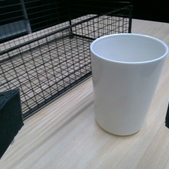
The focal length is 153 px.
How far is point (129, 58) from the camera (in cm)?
18.7
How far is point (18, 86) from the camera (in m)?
0.273
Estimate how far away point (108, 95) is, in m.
0.148
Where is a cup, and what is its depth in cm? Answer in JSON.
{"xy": [128, 82], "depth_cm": 13.1}
